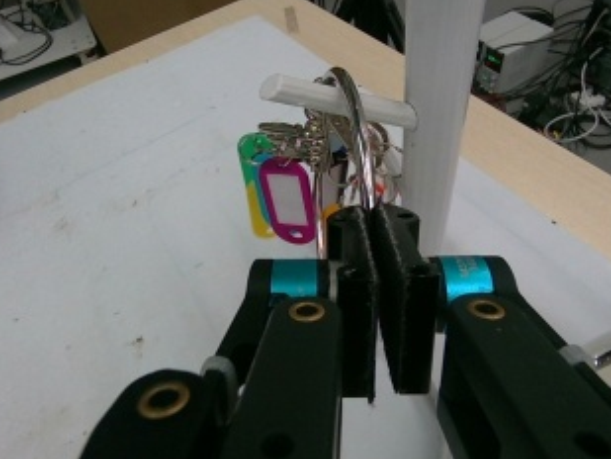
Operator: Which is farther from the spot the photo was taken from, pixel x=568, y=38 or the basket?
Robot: basket not visible
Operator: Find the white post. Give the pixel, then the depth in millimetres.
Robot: x=441, y=99, 121 millimeters
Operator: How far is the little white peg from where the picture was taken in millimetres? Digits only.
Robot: 90
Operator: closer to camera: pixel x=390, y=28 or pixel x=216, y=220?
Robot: pixel x=216, y=220
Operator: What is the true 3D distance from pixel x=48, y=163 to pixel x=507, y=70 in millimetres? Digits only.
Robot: 1290
